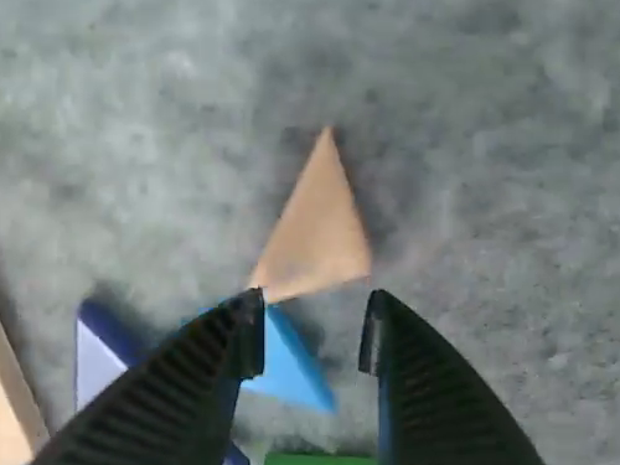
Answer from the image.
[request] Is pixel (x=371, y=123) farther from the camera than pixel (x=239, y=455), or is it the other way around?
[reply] pixel (x=239, y=455)
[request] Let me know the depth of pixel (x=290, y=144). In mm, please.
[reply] roughly 123 mm
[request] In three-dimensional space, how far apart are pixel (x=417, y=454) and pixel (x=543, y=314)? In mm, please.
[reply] roughly 71 mm
